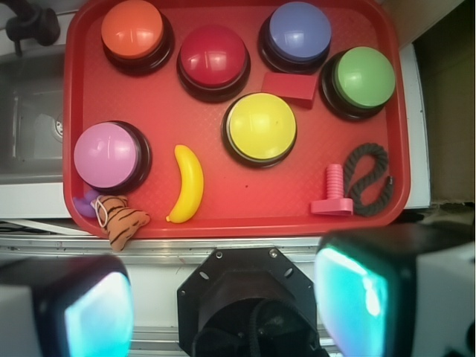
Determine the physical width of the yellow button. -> 8.0 centimetres
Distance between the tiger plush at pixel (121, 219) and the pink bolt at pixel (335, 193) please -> 23.7 centimetres
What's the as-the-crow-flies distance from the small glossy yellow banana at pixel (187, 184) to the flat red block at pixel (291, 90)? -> 16.1 centimetres
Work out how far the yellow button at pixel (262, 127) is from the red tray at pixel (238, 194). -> 8.2 centimetres
